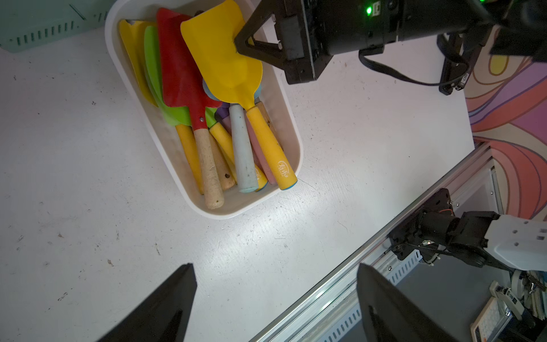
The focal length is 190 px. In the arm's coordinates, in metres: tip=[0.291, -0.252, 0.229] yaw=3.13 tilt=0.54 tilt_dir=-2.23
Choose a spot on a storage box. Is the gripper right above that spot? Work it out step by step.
Storage box: at (276, 105)
Where the gripper would land: (231, 202)
Gap right in the picture ≈ 0.066 m
Gap up in the picture ≈ 0.126 m
Picture right, in the arm's axes = (cos(yaw), sin(yaw)) = (cos(3.13), sin(3.13)) = (-1.000, 0.012)
Picture up, in the arm's axes = (-sin(yaw), cos(yaw)) = (-0.012, -1.000)
Move = gap right · picture right + gap up · picture up = 0.066 · (-1.000, 0.012) + 0.126 · (-0.012, -1.000) = (-0.068, -0.125) m
Goal = tip + move = (0.291, -0.252) + (-0.068, -0.125) = (0.223, -0.377) m
Length of the move = √((-0.068)² + (-0.125)²) = 0.142 m
Lined up (within 0.02 m)? 0.142 ≥ 0.02, so no
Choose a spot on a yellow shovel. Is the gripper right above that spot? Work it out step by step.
Yellow shovel: at (230, 71)
Where the gripper would land: (231, 202)
Gap right in the picture ≈ -0.002 m
Gap up in the picture ≈ 0.147 m
Picture right, in the arm's axes = (cos(yaw), sin(yaw)) = (cos(3.13), sin(3.13)) = (-1.000, 0.012)
Picture up, in the arm's axes = (-sin(yaw), cos(yaw)) = (-0.012, -1.000)
Move = gap right · picture right + gap up · picture up = -0.002 · (-1.000, 0.012) + 0.147 · (-0.012, -1.000) = (0.000, -0.147) m
Goal = tip + move = (0.291, -0.252) + (0.000, -0.147) = (0.291, -0.399) m
Length of the move = √(0.000² + (-0.147)²) = 0.147 m
Lined up (within 0.02 m)? 0.147 ≥ 0.02, so no
